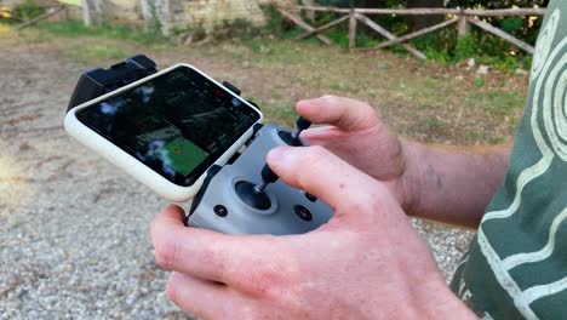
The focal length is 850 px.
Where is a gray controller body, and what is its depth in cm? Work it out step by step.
Pixel: (245, 216)
Edge pixels: (200, 193), (331, 209)
Span in pixels = √((331 − 200)² + (209 − 193)²) = 132 px
Actual span ≈ 8.4 cm
Depth = focal length × actual span / span in pixels = 850 × 8.4 / 132 = 54.1 cm
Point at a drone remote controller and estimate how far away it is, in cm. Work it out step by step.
Pixel: (225, 178)
Edge pixels: (78, 84), (320, 224)
Span in pixels = √((320 − 78)² + (224 − 84)²) = 280 px
Actual span ≈ 18.4 cm
Depth = focal length × actual span / span in pixels = 850 × 18.4 / 280 = 55.9 cm
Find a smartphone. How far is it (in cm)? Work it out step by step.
Pixel: (166, 127)
Edge pixels: (67, 130), (261, 120)
Span in pixels = √((261 − 67)² + (130 − 120)²) = 194 px
Actual span ≈ 13.8 cm
Depth = focal length × actual span / span in pixels = 850 × 13.8 / 194 = 60.5 cm
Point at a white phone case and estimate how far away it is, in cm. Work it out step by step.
Pixel: (139, 165)
Edge pixels: (67, 131), (229, 158)
Span in pixels = √((229 − 67)² + (158 − 131)²) = 164 px
Actual span ≈ 10.8 cm
Depth = focal length × actual span / span in pixels = 850 × 10.8 / 164 = 56.0 cm
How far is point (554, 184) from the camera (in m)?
0.54
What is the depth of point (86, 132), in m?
0.56
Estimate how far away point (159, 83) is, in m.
0.65
